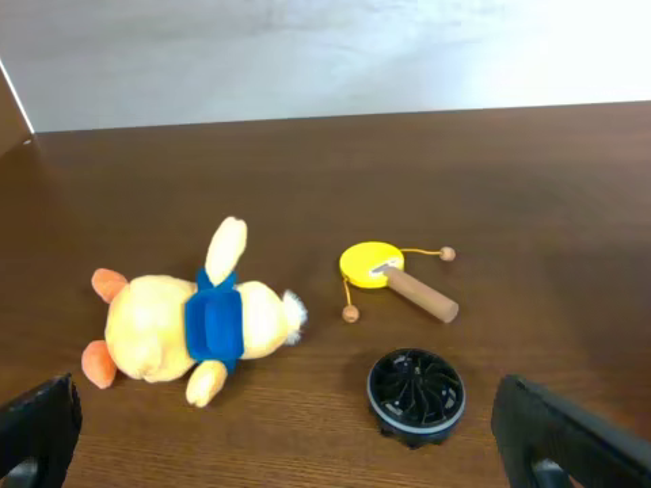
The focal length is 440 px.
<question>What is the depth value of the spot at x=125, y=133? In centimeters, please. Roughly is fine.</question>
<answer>64</answer>
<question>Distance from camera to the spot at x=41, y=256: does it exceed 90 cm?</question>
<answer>No</answer>
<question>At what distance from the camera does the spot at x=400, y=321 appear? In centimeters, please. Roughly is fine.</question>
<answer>31</answer>
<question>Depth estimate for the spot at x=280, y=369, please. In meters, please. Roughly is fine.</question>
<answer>0.29</answer>
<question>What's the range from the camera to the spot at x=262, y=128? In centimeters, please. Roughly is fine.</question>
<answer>61</answer>
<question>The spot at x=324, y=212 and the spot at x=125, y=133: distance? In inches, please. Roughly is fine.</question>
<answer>15</answer>
